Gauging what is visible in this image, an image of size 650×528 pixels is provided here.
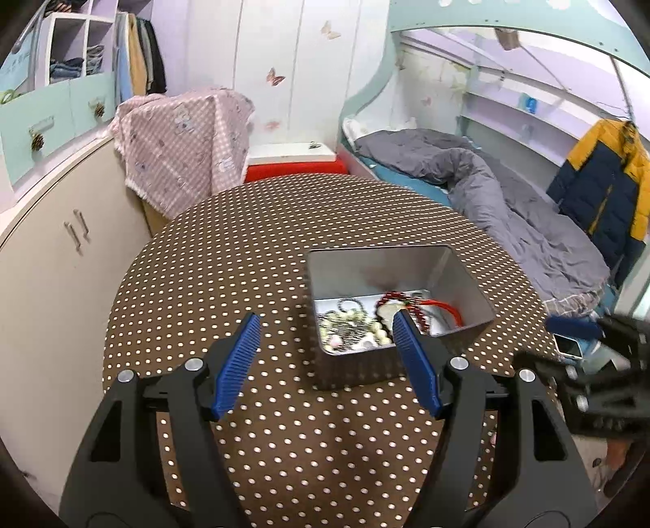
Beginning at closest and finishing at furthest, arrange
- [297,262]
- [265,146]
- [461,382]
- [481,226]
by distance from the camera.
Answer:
[461,382] < [297,262] < [481,226] < [265,146]

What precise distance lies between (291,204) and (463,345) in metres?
0.304

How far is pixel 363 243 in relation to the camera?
0.323m

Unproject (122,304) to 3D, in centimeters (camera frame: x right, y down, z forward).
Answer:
(-22.1, 5.7, 20.1)

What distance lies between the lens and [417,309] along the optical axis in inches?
9.22

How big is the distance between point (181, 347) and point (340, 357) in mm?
145

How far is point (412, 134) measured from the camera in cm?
147.5

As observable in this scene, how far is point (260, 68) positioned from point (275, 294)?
1616 mm

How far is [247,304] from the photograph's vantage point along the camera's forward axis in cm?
23.0

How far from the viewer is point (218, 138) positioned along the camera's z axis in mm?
842

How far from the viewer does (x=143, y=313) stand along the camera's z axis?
7.83 inches

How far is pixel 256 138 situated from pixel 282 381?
1.693 meters

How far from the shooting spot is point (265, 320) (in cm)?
21.9

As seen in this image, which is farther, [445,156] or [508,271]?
[445,156]

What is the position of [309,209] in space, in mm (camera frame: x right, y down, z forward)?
(-26, -63, 373)

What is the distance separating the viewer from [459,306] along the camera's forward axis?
20.9cm

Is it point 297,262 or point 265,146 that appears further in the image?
point 265,146

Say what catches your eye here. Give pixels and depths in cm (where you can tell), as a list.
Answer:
- open metal tin (389,365): 16.1 cm
- polka-dot counter (228,260): 27.4 cm
- red cord (447,308)
- dark red bead bracelet (409,303)
